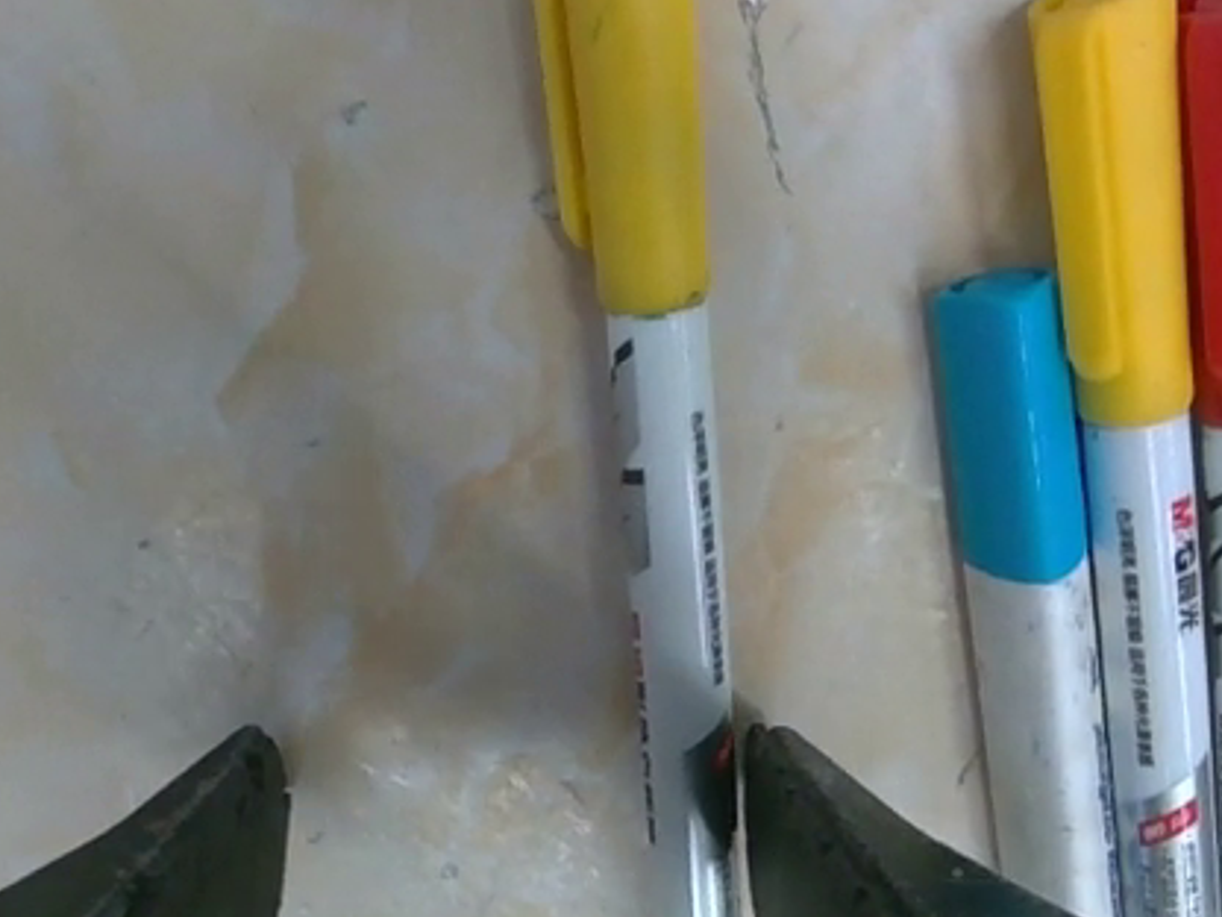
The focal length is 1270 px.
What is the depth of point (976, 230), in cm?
12.7
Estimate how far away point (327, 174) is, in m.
0.127
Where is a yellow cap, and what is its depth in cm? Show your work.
Position in the image: (1103, 22)
Endpoints: (1053, 194), (1182, 189)
Apparent size = sqrt((1182 - 1053)**2 + (194 - 189)**2) = 129 px
Actual size ~ 1.2 cm
Distance from the camera = focal length * actual size / apparent size = 1270 * 1.2 / 129 = 11.8 cm
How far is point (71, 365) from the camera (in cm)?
13.5
